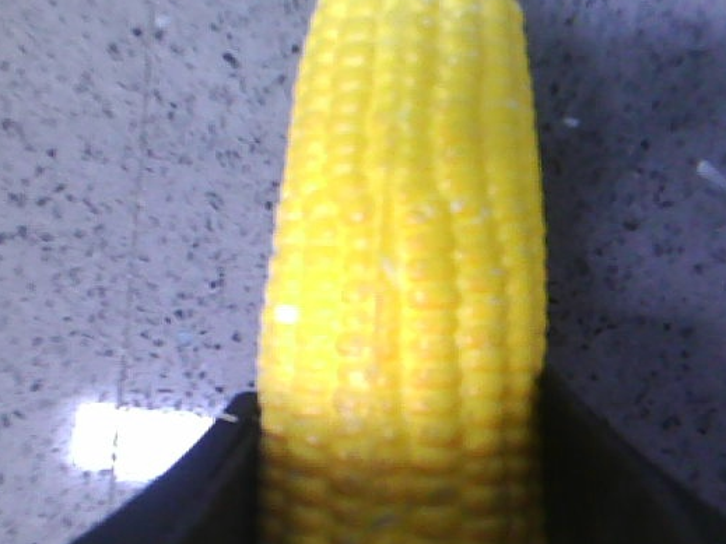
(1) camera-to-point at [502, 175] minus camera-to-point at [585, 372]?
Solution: -4.0 centimetres
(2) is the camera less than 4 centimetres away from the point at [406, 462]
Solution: no
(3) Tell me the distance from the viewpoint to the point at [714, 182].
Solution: 14.2 centimetres
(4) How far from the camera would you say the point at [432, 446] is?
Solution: 9.3 centimetres
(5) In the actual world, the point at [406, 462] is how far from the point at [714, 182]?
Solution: 9.5 centimetres
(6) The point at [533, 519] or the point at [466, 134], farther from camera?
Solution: the point at [466, 134]
